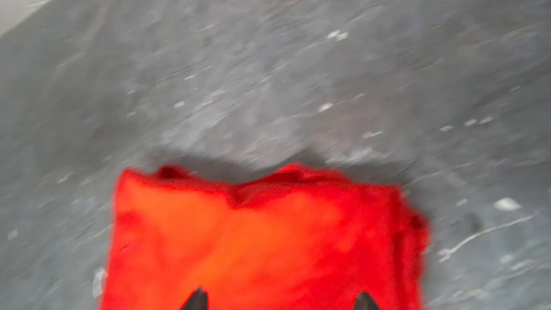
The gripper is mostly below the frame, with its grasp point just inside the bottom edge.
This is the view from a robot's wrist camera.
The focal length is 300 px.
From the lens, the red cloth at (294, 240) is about 19.7 cm away.
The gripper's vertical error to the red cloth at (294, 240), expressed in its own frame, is 6.0 cm down.
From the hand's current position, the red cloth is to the right.
